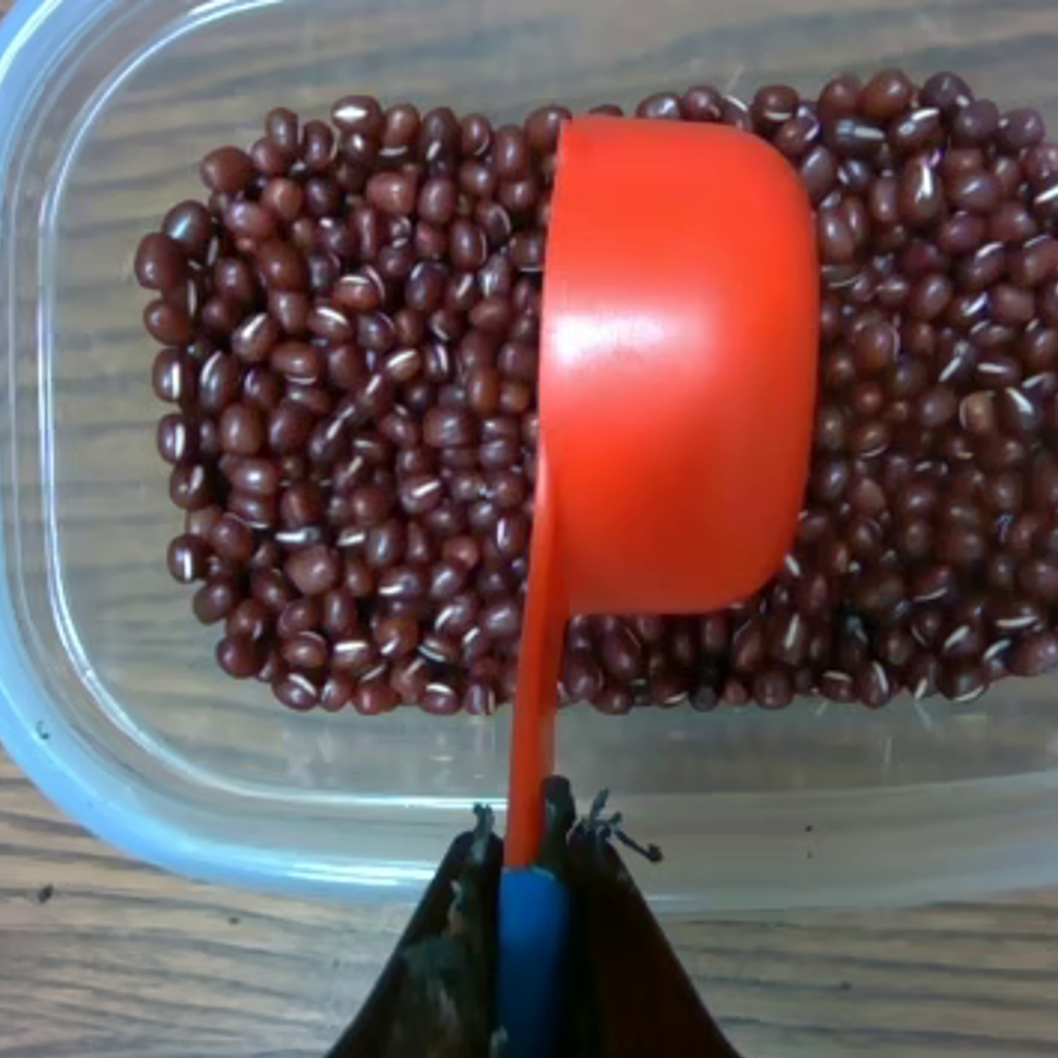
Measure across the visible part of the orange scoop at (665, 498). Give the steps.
True size ≈ 2.9 cm
Edge pixels: (538, 490), (797, 508)
Size in the image = √((797 - 538)² + (508 - 490)²) = 260 px
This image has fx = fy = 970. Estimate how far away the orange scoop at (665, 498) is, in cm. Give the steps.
Depth = focal length × true size / size in the image = 970 × 2.9 / 260 = 10.8 cm
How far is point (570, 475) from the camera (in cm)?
10.0
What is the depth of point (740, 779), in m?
0.173
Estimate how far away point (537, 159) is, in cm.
14.5
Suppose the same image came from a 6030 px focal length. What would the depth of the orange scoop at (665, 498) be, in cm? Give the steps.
Depth = focal length × true size / size in the image = 6030 × 2.9 / 260 = 67.3 cm
